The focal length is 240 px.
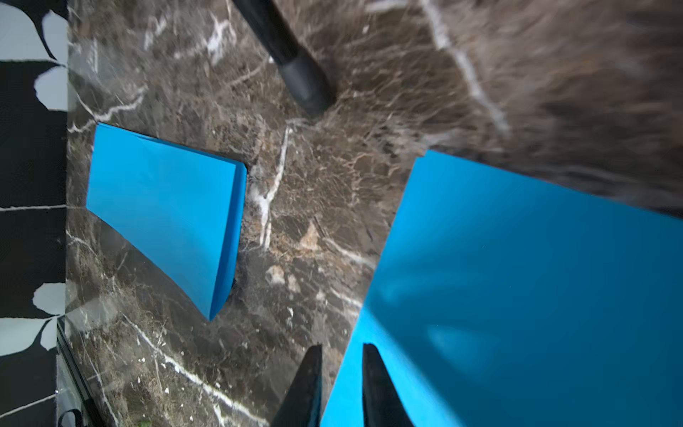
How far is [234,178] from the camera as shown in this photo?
15.4cm

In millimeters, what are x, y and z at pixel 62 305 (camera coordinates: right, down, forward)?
(-526, 154, 457)

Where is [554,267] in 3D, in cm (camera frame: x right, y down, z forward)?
(6.8, 1.4, 7.4)

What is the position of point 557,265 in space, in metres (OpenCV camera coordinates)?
(0.068, 0.014, 0.074)

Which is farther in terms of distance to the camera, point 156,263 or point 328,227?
point 156,263

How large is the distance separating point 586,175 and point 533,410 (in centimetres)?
7.2

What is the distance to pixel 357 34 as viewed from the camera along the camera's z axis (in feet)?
0.371

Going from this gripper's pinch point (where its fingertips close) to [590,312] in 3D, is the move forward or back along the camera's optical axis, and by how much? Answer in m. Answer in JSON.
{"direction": "back", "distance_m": 0.025}

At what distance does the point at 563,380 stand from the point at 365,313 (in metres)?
0.069

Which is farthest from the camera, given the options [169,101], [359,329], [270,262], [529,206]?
[169,101]

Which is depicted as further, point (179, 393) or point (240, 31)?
point (179, 393)

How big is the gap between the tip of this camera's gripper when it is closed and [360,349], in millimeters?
23

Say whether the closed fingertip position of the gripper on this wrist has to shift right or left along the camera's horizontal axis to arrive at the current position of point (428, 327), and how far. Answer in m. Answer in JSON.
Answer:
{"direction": "right", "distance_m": 0.035}

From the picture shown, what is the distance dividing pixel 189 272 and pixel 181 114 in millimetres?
120

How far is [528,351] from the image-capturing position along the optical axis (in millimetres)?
78

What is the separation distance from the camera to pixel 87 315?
1.162 ft

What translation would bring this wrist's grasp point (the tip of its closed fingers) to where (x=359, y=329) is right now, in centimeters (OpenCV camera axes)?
(1.0, -0.1, 2.0)

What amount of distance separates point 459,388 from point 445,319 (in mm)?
23

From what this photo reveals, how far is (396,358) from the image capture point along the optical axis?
102 mm

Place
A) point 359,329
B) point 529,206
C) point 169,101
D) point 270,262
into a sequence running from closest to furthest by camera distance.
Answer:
point 529,206, point 359,329, point 270,262, point 169,101

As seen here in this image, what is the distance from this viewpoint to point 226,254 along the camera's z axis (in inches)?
6.44

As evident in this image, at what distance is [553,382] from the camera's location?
0.075 meters

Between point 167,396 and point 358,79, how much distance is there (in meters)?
0.305

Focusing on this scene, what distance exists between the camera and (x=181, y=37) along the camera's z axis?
0.636 feet

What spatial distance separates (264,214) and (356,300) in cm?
7.6

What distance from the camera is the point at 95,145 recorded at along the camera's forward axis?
0.297m

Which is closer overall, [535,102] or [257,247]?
[535,102]
